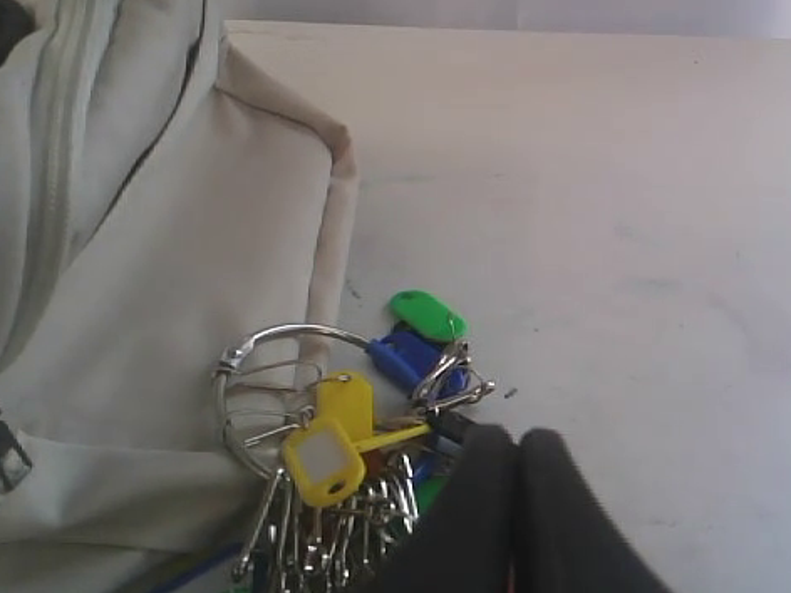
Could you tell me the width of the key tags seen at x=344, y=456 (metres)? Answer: ~0.021 metres.
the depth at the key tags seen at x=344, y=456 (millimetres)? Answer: ~277 millimetres.
